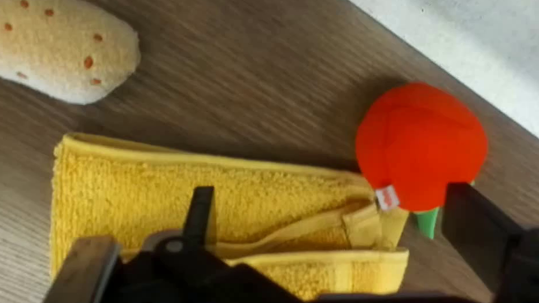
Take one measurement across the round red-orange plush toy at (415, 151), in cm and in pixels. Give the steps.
True span ≈ 5.7 cm
Endpoints: (377, 204), (455, 97)
Span in the image = √((455 - 377)² + (204 - 97)²) = 132 px
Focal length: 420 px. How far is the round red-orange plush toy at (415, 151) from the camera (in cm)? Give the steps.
Distance = focal length · true span / span in the image = 420 · 5.7 / 132 = 18.1 cm
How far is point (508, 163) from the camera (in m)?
0.213
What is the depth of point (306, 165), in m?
0.205
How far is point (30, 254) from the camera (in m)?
0.221
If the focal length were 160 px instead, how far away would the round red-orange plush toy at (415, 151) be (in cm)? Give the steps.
Distance = focal length · true span / span in the image = 160 · 5.7 / 132 = 6.9 cm
